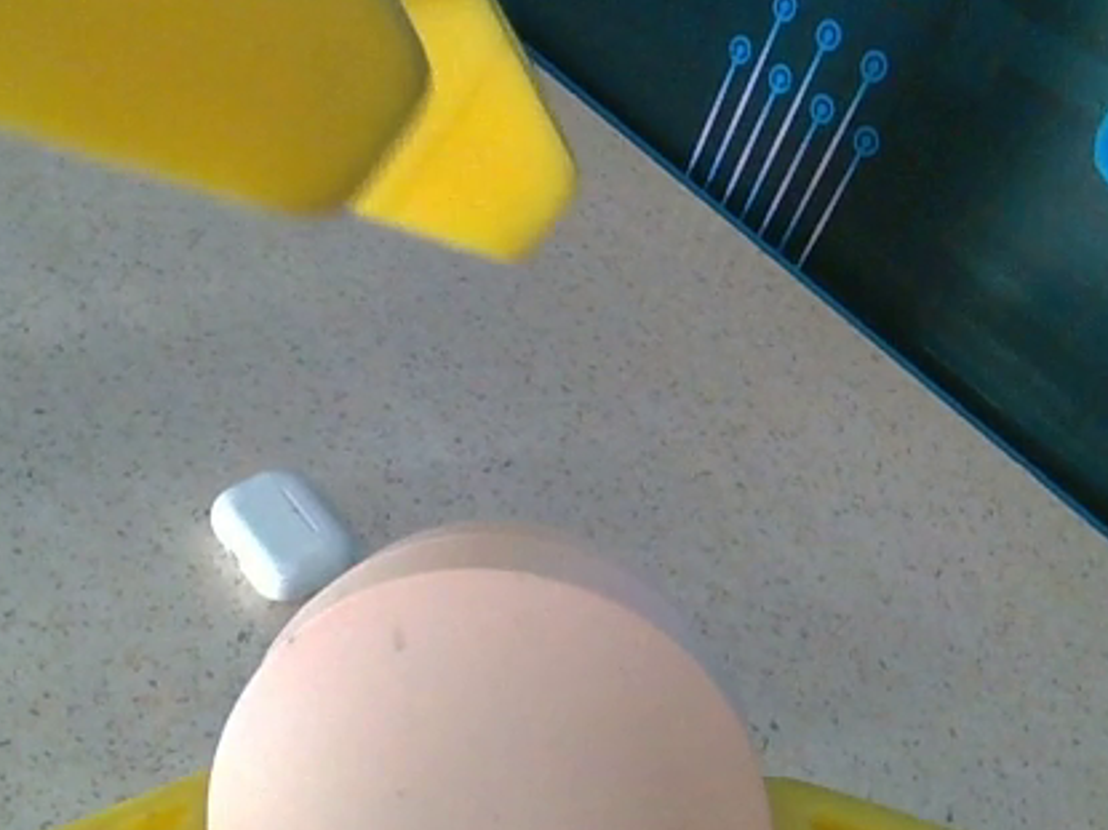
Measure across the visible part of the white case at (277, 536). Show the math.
Physical size ~ 4.4 cm
Edges: (239, 567), (323, 500)
Apparent size = sqrt((323 - 239)**2 + (567 - 500)**2) = 107 px
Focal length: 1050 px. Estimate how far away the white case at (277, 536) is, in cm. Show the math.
Depth = focal length * physical size / apparent size = 1050 * 4.4 / 107 = 43.2 cm
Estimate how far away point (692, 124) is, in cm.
73.2
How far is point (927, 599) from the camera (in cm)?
50.4
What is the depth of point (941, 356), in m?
0.636
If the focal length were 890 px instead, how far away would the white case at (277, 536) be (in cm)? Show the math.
Depth = focal length * physical size / apparent size = 890 * 4.4 / 107 = 36.6 cm
